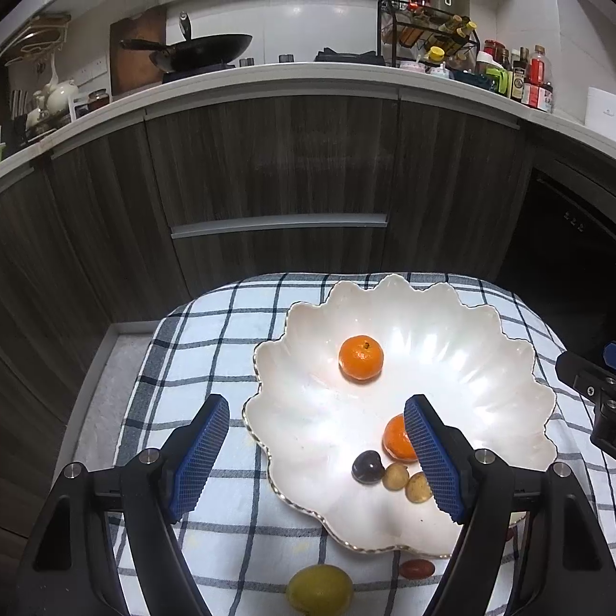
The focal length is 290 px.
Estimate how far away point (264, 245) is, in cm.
75.1
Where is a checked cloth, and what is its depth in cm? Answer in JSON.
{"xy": [206, 341], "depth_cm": 33.9}
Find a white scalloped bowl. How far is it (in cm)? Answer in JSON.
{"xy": [274, 347], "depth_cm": 26.5}
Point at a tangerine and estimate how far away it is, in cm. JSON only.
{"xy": [360, 358], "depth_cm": 28.1}
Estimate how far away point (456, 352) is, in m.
0.304
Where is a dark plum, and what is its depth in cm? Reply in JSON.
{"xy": [366, 467], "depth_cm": 21.3}
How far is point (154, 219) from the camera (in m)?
0.662
